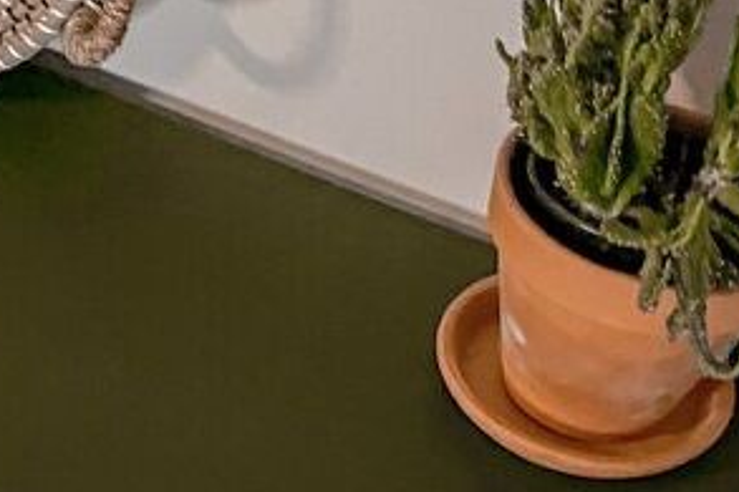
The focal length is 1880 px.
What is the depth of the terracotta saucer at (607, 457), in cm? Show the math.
Endpoints: (439, 320), (717, 444)
True size ≈ 17.6 cm
Size in the image = √((717 − 439)² + (444 − 320)²) = 304 px
Distance from the camera = focal length × true size / size in the image = 1880 × 17.6 / 304 = 108.8 cm
